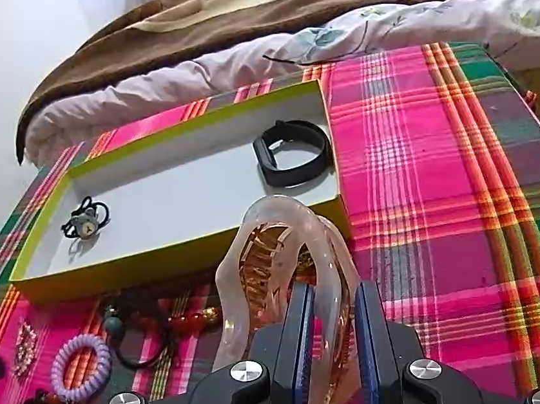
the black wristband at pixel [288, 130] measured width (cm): 5
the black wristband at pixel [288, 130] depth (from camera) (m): 0.31
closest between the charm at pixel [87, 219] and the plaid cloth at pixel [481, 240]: plaid cloth
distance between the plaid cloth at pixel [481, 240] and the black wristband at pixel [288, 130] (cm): 17
